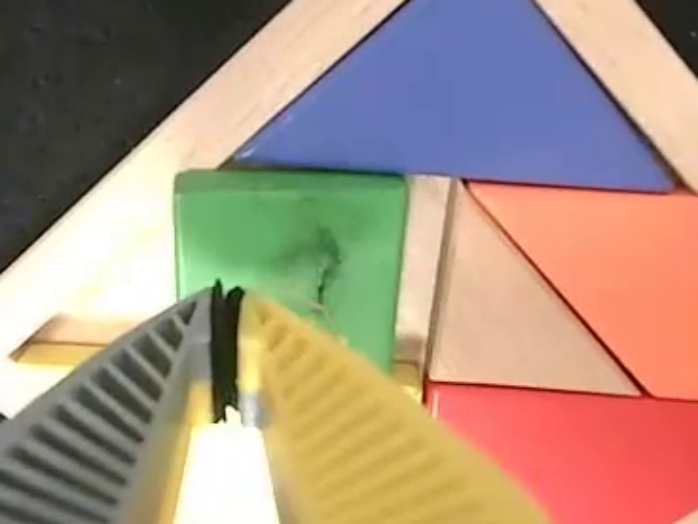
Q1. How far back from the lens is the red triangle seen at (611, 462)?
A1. 0.160m

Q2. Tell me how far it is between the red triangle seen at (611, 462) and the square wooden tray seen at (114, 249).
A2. 0.094m

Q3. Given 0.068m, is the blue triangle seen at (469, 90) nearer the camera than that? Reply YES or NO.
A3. NO

